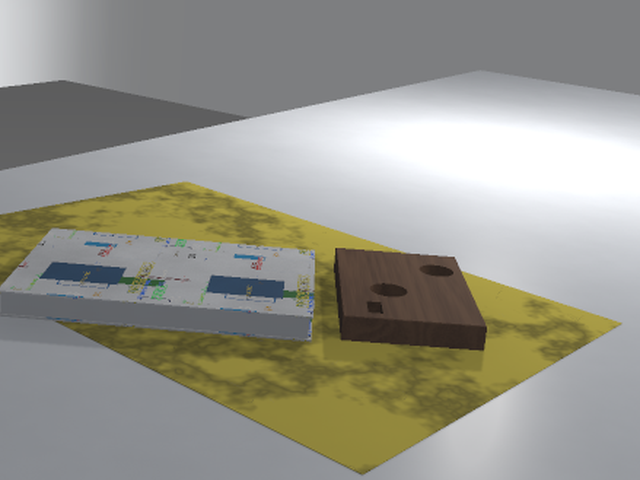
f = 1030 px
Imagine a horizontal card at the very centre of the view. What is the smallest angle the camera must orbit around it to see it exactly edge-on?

17°

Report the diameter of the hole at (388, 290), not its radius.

2 cm

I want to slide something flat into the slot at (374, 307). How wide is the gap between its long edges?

1 cm

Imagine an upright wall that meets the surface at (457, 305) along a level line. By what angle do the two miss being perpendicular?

0°

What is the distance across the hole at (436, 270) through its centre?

2 cm

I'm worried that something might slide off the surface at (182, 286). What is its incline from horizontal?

0°

